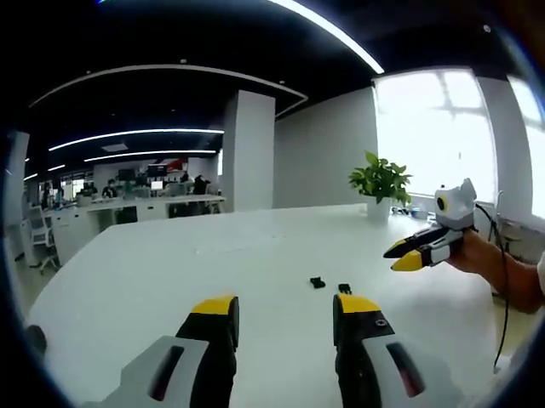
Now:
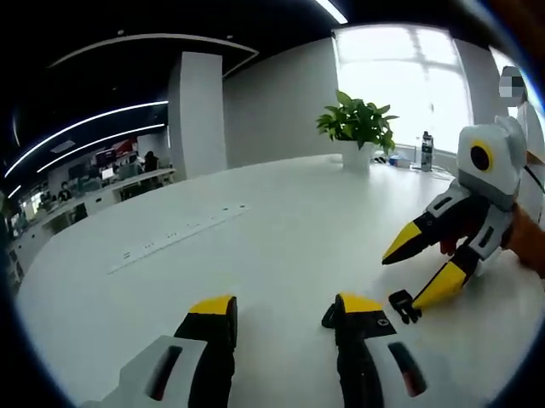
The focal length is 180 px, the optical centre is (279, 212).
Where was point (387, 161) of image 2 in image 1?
[409, 213]
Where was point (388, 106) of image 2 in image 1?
[405, 167]
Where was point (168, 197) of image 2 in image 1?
[230, 223]
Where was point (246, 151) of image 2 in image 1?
[291, 191]
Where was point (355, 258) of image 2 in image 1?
[337, 267]
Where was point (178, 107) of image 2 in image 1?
[233, 141]
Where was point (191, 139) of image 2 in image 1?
[242, 173]
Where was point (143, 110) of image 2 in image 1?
[197, 135]
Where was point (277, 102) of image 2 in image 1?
[322, 148]
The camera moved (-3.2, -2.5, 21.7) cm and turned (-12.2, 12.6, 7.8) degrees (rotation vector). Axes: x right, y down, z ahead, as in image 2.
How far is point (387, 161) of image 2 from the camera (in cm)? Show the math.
Same point in image 1: (409, 213)
Lens distortion: too large to triangulate
Depth ≈ 102.3 cm
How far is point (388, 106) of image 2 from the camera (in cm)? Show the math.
Same point in image 1: (405, 167)
Lens distortion: too large to triangulate
Depth ≈ 55.6 cm
